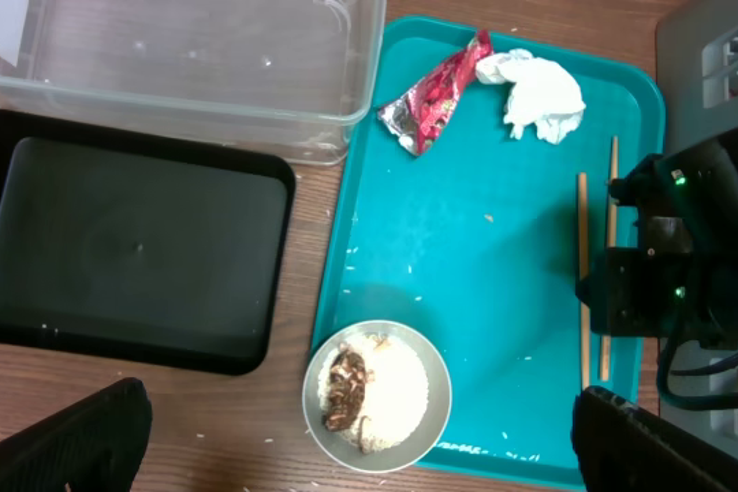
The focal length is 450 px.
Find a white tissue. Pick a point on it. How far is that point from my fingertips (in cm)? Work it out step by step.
Where the fingertips would meet: pixel (359, 404), depth ~ 9.5 cm
White tissue: pixel (545, 103), depth ~ 40.7 cm
Forward = object depth - fingertip depth = 40.7 - 9.5 = 31.2 cm
Right of the fingertips ~ 16.9 cm
Down from the fingertips ~ -16.7 cm
Straight-line distance = sqrt(forward**2 + right**2 + down**2) = sqrt(31.2**2 + 16.9**2 + (-16.7)**2) = 39.2 cm
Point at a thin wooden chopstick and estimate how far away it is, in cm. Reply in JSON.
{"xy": [582, 176], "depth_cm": 43.9}
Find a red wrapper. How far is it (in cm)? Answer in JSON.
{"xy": [414, 116], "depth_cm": 40.5}
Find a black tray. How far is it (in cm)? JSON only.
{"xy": [108, 253], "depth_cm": 38.9}
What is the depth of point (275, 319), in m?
0.397
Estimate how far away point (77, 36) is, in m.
0.408
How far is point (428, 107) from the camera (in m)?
0.410
